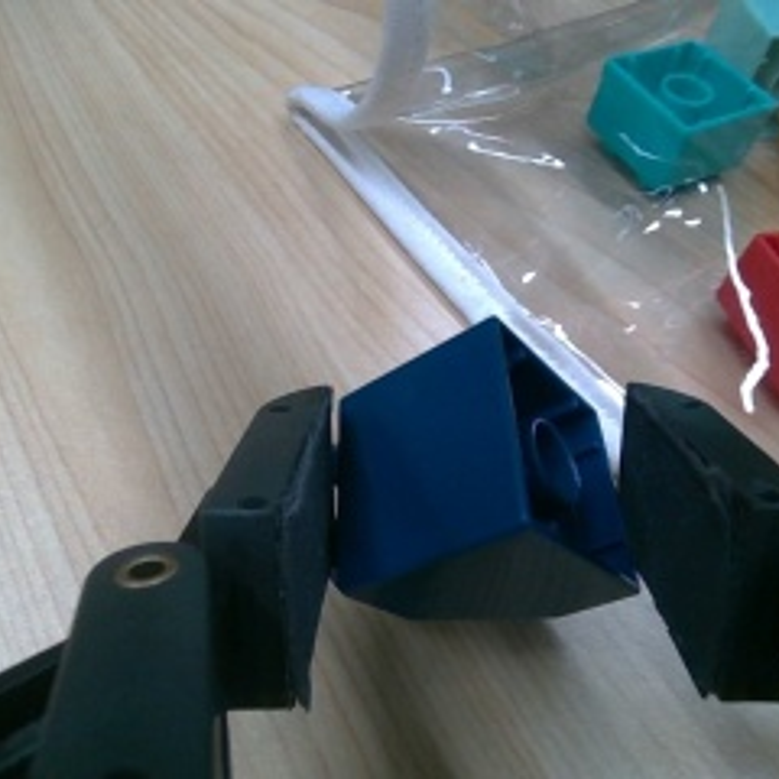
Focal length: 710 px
Which way sideways should the blue brick at (683, 111) move so that it sits halfway across the photo horizontally?

left

In terms of width, is the blue brick at (683, 111) larger than 2 cm? (yes/no)

yes

